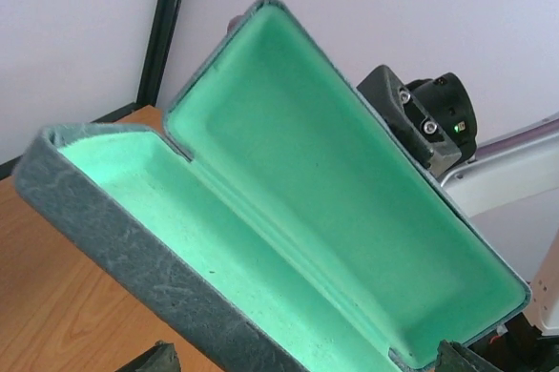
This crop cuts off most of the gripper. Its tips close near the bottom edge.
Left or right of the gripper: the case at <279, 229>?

Left, no doubt.

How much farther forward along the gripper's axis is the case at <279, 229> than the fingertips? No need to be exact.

8 centimetres from the fingertips.

